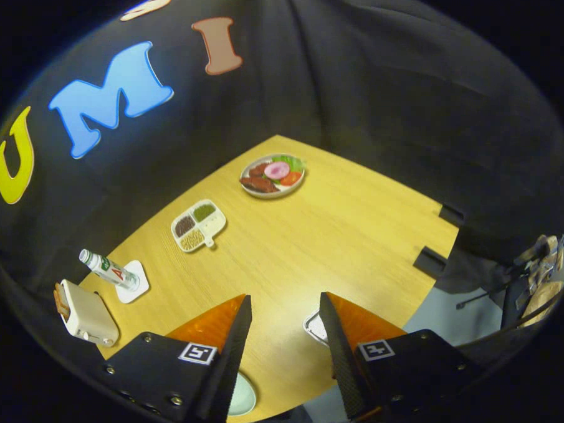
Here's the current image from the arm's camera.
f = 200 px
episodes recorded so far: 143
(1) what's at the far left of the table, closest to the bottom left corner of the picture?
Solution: a cream toaster
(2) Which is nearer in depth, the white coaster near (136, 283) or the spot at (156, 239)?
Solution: the white coaster near (136, 283)
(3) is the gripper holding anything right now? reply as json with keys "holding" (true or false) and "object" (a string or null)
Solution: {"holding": false, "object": null}
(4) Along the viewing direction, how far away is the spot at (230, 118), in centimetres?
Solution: ~70.6 cm
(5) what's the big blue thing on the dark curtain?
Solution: a letter m
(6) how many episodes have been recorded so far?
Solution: 143 episodes
